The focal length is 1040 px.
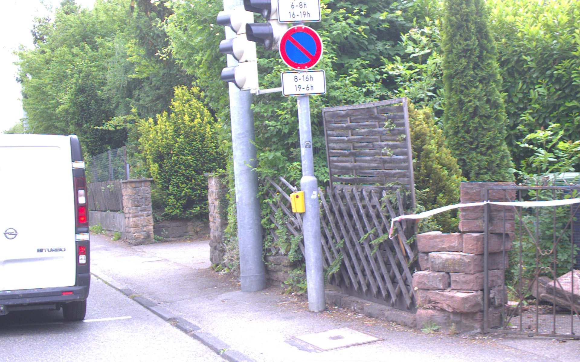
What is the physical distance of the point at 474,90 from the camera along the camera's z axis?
32.5ft

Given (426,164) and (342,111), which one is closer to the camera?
(426,164)

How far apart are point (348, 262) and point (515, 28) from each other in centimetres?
388

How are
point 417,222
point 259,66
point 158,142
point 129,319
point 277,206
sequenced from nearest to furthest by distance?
1. point 417,222
2. point 259,66
3. point 129,319
4. point 277,206
5. point 158,142

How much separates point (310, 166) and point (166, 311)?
7.10 feet

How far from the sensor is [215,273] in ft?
45.8

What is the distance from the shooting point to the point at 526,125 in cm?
1160

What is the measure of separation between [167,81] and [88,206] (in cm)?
1468

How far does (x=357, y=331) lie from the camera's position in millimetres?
8827

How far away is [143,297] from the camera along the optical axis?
40.3ft

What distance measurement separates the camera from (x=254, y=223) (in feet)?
37.0

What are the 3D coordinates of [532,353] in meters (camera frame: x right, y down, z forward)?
(1.72, 1.24, 7.30)

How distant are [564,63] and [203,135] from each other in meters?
10.6

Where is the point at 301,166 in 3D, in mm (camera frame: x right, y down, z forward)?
(145, -115, 10749)

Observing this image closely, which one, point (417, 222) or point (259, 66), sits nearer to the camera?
point (417, 222)

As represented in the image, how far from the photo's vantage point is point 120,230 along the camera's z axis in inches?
902

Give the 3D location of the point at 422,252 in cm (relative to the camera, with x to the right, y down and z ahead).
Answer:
(111, 62, 857)

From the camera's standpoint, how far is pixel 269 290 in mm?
11253

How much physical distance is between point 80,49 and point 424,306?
22930mm

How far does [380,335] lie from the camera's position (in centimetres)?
846

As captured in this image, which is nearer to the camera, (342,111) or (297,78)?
(297,78)

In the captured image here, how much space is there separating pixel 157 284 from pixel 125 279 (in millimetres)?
929

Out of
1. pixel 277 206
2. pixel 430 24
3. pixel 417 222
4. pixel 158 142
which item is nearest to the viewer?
pixel 417 222
